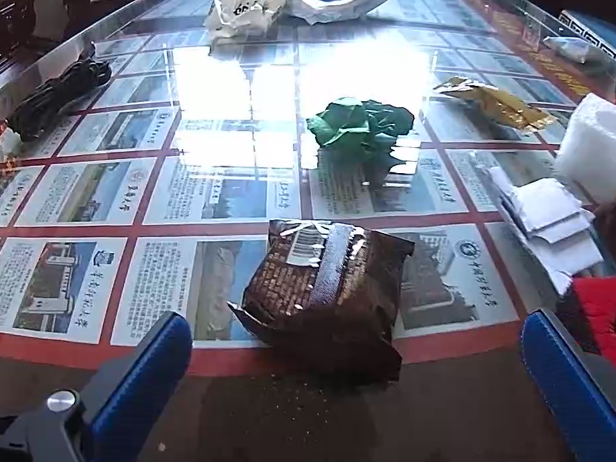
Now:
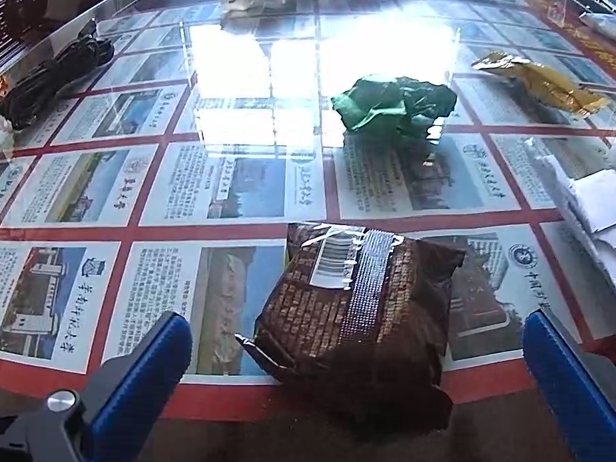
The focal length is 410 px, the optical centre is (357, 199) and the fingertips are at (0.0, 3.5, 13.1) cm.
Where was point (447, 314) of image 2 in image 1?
[399, 292]
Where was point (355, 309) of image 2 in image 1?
[321, 280]
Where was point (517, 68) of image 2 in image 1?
[474, 91]
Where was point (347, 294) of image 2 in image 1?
[315, 269]
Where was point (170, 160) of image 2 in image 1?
[168, 171]
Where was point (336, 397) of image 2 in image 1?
[308, 351]
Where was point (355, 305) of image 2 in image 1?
[321, 277]
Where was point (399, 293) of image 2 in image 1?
[356, 269]
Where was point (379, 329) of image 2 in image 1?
[340, 294]
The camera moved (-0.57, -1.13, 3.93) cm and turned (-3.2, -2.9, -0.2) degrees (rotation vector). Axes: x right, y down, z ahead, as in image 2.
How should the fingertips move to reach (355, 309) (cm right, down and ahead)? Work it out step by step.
In image 1: (321, 280)
Lens distortion: small
With the camera's turn undone = (321, 280) rotated by (3.2, 2.9, 0.2) degrees = (342, 256)
Parallax in y = 256 - 309 = -53 px
Pixels from centre = 256 - 199 = 57 px
Depth = (focal length * move down - pixels from centre * move ahead) / parallax = (410 * (-1.13) - 57 * 3.93) / (-53) = (-463.3 - 224.01) / (-53) = -687.31 / (-53) = 13.0 cm
Right of the camera = (x - centre x) * depth / focal length = (355 - 357) * 13.0 / 410 = -0.1 cm
Down from the camera = (y - centre y) * depth / focal length = (309 - 199) * 13.0 / 410 = 3.5 cm
From the fingertips = (right, down, depth) - fingertips = (-0.1, 3.5, 13.0) - (0.0, 3.5, 13.1) = (-0.1, 0.0, -0.1) cm
Would closing now pinch that exact spot? yes
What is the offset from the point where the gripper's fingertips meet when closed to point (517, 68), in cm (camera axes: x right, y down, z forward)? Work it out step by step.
In image 1: (474, 91)
Lens distortion: too large to triangulate
Depth ~ 29.8 cm
Right of the camera ~ 12.8 cm
Down from the camera ~ -10.5 cm
From the fingertips = (right, down, depth) - fingertips = (12.8, -10.5, 29.8) - (0.0, 3.5, 13.1) = (12.8, -14.0, 16.7) cm
Would closing now pinch that exact spot? no
